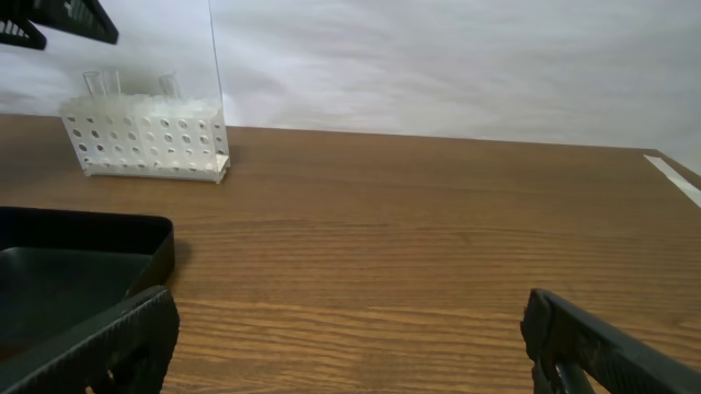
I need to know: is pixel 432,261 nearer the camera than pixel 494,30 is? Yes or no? yes
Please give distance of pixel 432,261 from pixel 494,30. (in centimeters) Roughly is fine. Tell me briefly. About 38 centimetres apart.
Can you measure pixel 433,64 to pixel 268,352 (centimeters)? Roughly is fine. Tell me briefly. About 48 centimetres, straight-line.
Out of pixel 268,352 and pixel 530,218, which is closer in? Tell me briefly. Pixel 268,352, by the look of it.
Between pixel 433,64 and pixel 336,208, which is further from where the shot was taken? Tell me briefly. Pixel 433,64, by depth.
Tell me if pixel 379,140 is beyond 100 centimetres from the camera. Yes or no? no
